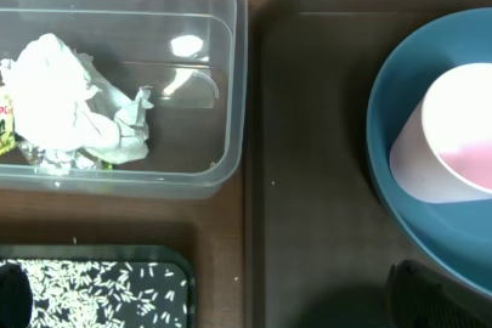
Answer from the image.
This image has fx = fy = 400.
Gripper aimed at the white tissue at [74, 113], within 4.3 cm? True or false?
false
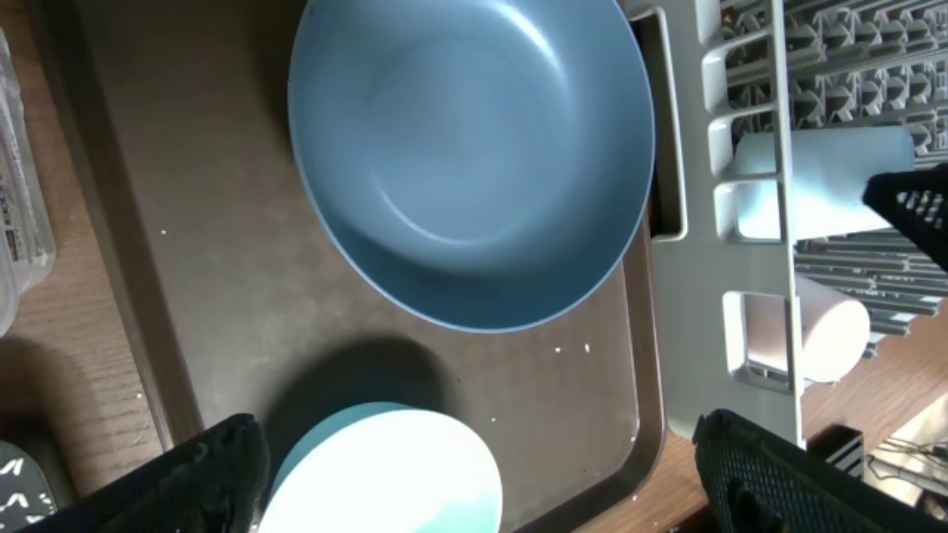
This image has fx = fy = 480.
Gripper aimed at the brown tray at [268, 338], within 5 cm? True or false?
false
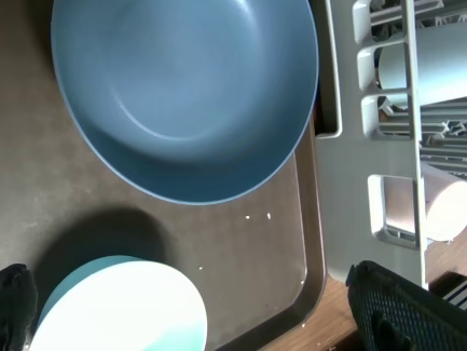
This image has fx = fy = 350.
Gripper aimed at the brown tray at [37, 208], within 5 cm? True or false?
false
